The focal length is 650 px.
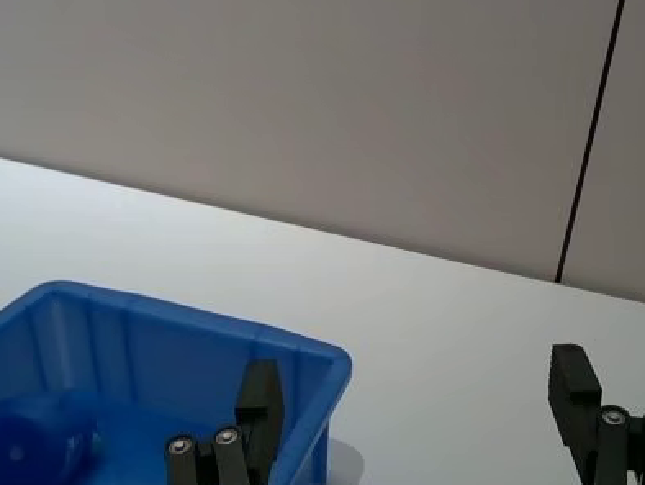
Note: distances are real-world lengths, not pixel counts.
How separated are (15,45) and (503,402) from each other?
53.7cm

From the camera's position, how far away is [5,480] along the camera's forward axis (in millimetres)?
324

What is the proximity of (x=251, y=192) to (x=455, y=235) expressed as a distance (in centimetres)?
19.1

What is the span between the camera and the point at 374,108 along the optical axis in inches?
20.44

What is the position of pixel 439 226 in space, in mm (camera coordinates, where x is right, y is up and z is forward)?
(100, 13, 542)

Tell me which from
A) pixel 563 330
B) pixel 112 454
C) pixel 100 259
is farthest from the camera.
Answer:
pixel 100 259

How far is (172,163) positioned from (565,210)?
0.356m

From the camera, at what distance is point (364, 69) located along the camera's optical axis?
1.665 ft

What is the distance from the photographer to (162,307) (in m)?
0.353

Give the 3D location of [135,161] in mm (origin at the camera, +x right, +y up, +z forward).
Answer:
(-176, 78, 631)

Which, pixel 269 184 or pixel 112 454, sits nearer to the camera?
pixel 112 454

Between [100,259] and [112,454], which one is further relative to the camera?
[100,259]

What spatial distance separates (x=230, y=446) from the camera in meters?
0.150

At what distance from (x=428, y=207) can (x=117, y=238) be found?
0.852ft

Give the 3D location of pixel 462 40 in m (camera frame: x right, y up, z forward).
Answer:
(0.105, 0.152, 0.468)

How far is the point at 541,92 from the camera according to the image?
0.462 m

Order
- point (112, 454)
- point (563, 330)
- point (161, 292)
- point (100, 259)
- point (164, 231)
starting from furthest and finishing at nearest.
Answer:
1. point (164, 231)
2. point (100, 259)
3. point (161, 292)
4. point (563, 330)
5. point (112, 454)

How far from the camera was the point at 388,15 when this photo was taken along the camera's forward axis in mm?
482

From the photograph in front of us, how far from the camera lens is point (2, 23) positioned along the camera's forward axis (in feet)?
2.024

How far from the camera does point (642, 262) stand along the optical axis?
48.6 centimetres

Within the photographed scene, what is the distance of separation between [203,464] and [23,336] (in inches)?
9.47

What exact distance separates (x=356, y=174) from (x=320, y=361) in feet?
0.849

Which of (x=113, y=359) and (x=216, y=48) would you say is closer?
(x=113, y=359)
